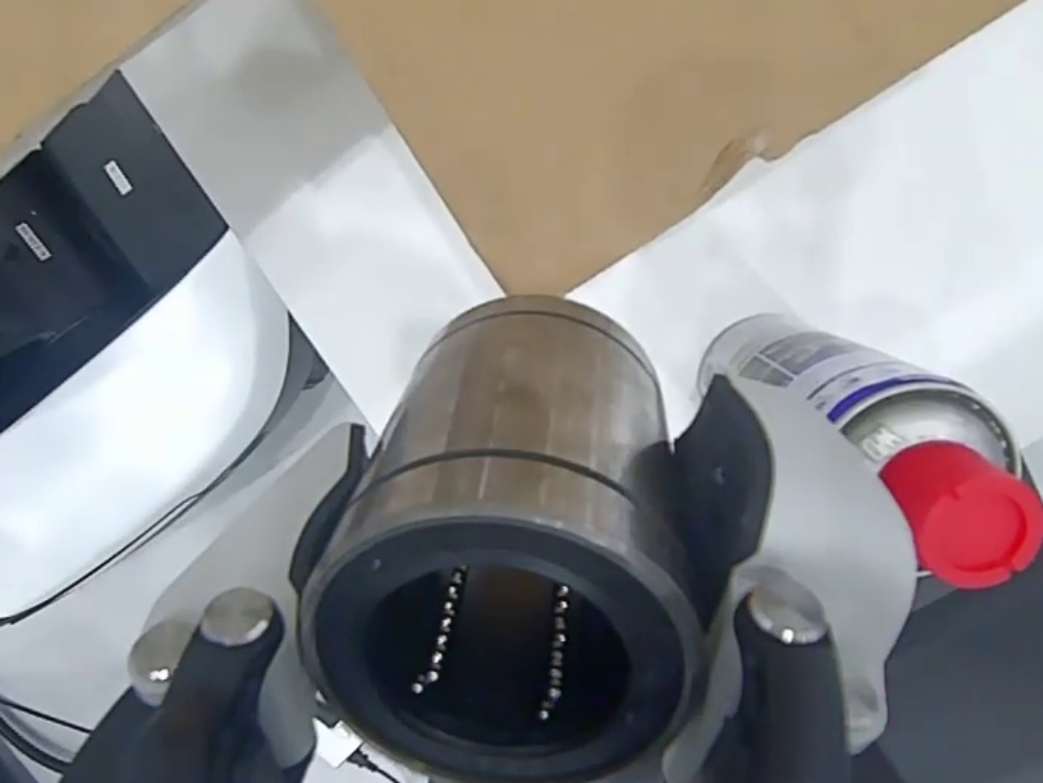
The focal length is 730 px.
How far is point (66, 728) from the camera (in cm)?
116.5
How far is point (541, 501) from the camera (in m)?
0.087
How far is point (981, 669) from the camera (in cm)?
61.6
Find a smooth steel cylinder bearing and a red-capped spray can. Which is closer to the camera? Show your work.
Smooth steel cylinder bearing: pixel (498, 620), depth ≈ 11.0 cm
Red-capped spray can: pixel (931, 436), depth ≈ 20.7 cm
Depths: 11.0 < 20.7
Closer to the camera: smooth steel cylinder bearing
